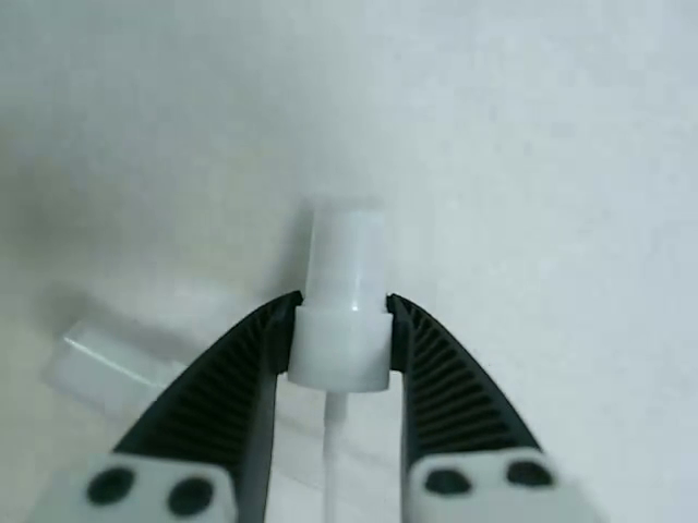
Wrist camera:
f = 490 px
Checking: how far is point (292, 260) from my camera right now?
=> 15.0 centimeters
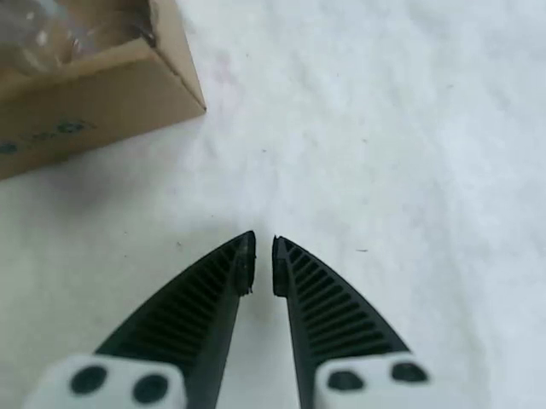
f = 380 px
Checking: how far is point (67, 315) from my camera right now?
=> 18.4 centimeters
